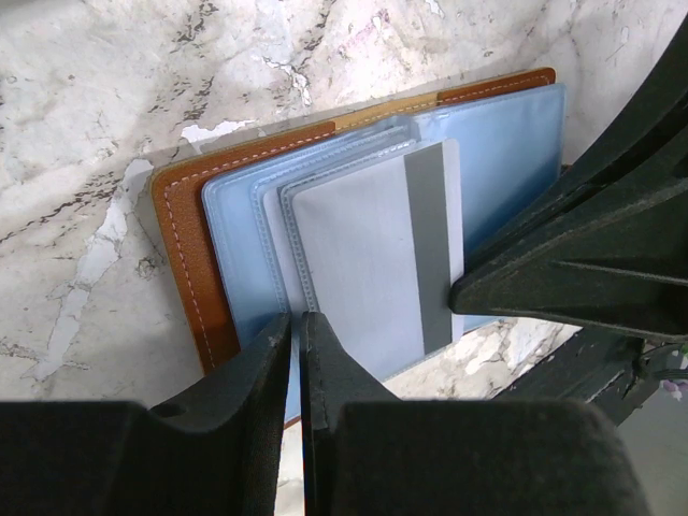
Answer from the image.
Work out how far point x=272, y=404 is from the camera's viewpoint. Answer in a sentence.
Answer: Measured from the camera, point x=272, y=404 is 102 millimetres away.
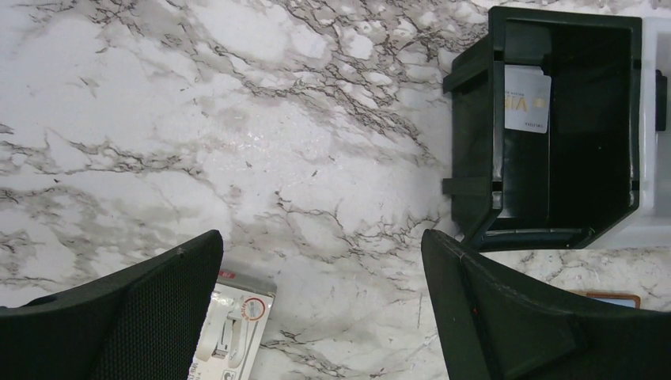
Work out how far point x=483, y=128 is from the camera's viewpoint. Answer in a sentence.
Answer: Measured from the camera, point x=483, y=128 is 254 millimetres away.
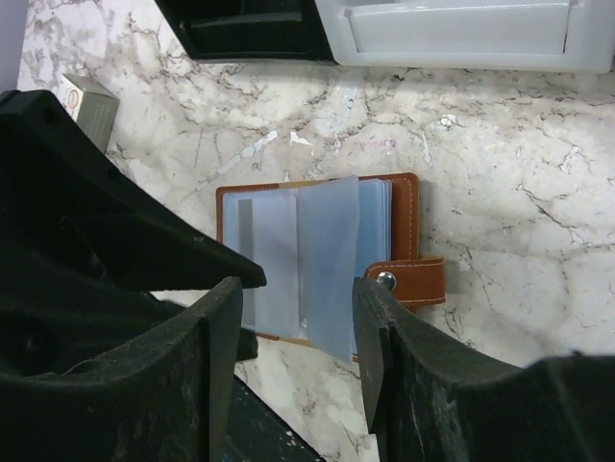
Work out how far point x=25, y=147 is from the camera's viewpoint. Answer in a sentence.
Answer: Measured from the camera, point x=25, y=147 is 156 millimetres away.
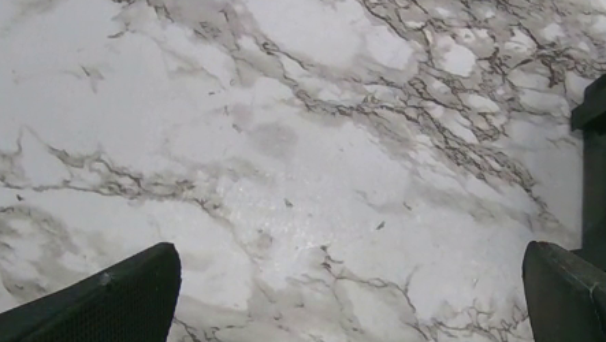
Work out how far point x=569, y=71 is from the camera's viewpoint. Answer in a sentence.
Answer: Measured from the camera, point x=569, y=71 is 368 millimetres away.
